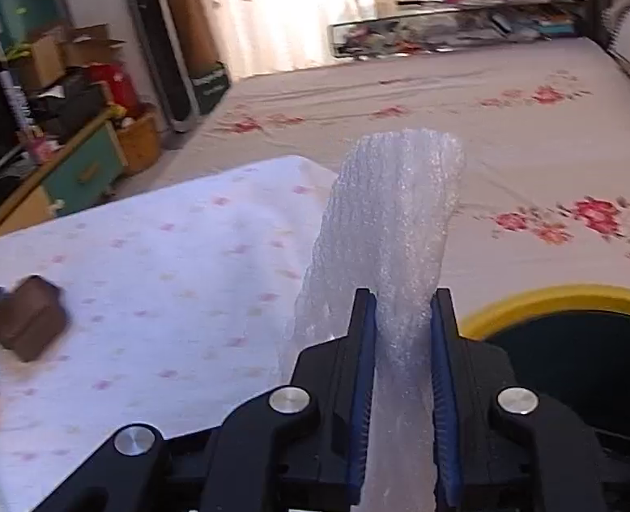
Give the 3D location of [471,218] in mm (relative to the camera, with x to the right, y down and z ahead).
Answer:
(381, -88, 1171)

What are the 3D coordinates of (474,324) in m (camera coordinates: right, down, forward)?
(0.108, 0.049, 0.330)

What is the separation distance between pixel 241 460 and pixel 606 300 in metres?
0.32

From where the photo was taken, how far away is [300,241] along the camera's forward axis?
1.226 ft

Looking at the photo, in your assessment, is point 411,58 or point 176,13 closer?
point 411,58

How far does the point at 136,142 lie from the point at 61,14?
0.86 m

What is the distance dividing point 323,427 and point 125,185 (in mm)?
2346

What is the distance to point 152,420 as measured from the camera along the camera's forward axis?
11.00 inches

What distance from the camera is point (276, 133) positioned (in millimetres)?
1830

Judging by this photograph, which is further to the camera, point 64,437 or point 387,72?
point 387,72

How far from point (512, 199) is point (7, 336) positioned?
1.14 meters

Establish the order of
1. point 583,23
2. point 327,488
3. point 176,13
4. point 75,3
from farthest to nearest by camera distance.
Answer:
point 176,13
point 75,3
point 583,23
point 327,488

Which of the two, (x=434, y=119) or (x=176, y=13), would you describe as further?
(x=176, y=13)

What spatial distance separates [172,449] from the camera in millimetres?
76

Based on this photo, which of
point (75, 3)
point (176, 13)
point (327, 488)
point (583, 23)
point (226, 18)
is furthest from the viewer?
point (226, 18)

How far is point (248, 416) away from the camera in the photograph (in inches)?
2.99

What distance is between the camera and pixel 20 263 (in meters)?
0.43

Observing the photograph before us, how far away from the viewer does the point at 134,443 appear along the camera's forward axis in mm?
70

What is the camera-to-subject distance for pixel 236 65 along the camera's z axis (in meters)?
2.79

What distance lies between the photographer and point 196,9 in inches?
99.85

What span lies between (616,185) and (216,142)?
145.5 centimetres

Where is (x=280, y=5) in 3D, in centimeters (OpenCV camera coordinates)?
(-23.1, -138.0, 253.1)

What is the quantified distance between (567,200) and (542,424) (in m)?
1.22
